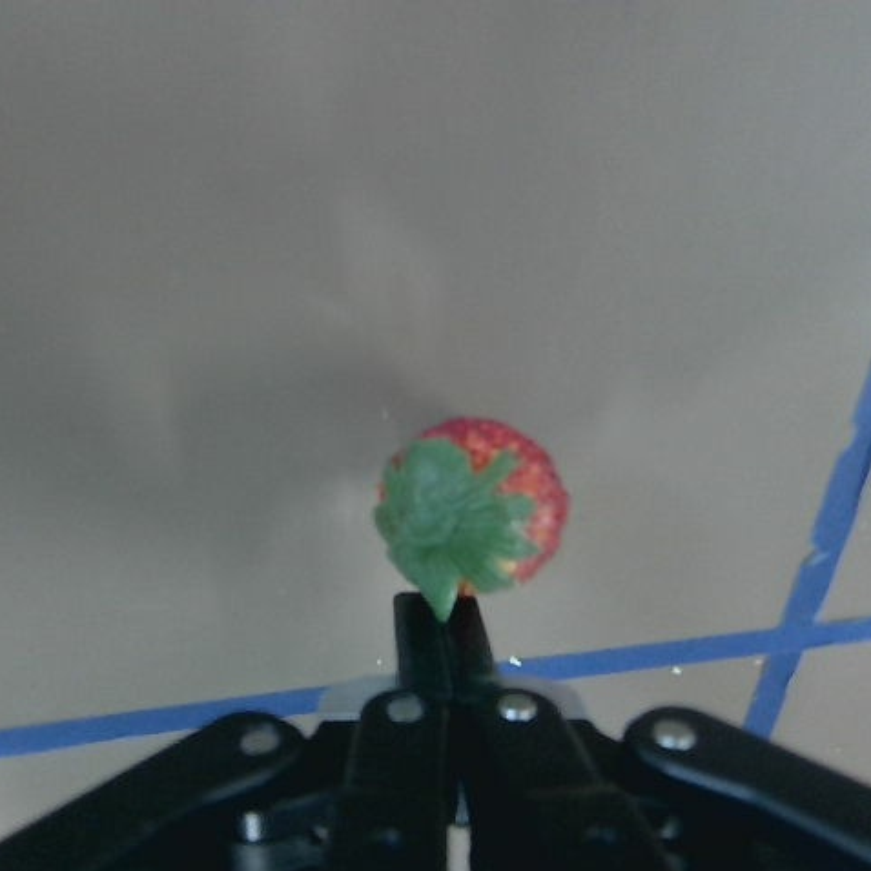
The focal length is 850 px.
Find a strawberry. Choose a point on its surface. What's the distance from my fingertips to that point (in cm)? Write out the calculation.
Where the fingertips would meet: pixel (438, 642), depth ≈ 15.9 cm
Strawberry: pixel (474, 500), depth ≈ 14.8 cm
Forward = object depth - fingertip depth = 14.8 - 15.9 = -1.1 cm
Right of the fingertips ≈ 0.5 cm
Down from the fingertips ≈ -2.7 cm
Straight-line distance = √(forward² + right² + down²) = √((-1.1)² + 0.5² + (-2.7)²) = 3.0 cm
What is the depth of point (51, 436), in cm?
15.5
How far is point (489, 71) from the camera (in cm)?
12.6
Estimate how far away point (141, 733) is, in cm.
20.7
